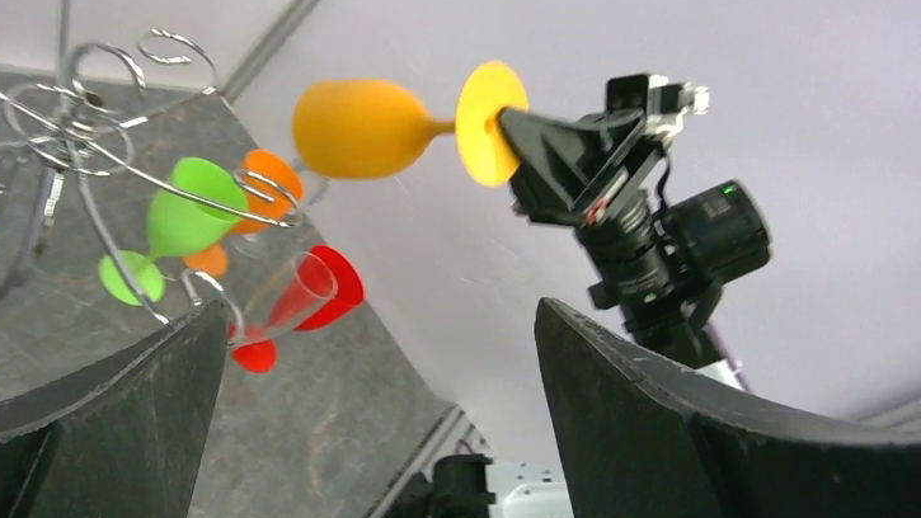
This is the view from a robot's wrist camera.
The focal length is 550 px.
Operator: What's the distance between the gripper's fingertips and the green goblet? [cm] Spell it out.
Robot: Forty-three centimetres
Operator: Distance of the rack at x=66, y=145 from the gripper fingertips? [cm] Spell it out.
Robot: Eighteen centimetres
